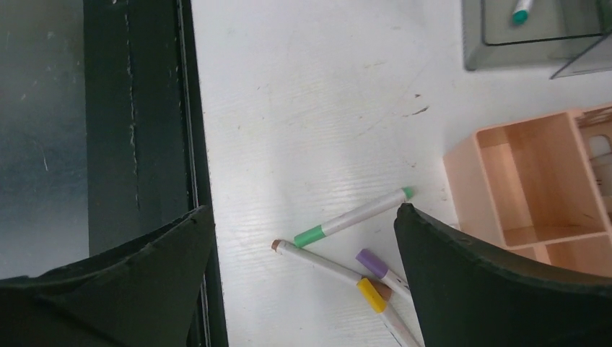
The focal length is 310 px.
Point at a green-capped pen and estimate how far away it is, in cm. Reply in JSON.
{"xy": [353, 215], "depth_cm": 30.7}
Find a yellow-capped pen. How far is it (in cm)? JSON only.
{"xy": [382, 303], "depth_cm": 27.7}
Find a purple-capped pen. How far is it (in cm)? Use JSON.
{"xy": [382, 269], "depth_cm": 29.0}
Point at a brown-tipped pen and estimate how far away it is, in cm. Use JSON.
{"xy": [317, 261], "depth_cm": 30.3}
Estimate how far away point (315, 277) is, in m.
0.309
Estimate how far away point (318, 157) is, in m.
0.324
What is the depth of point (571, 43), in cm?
25.1
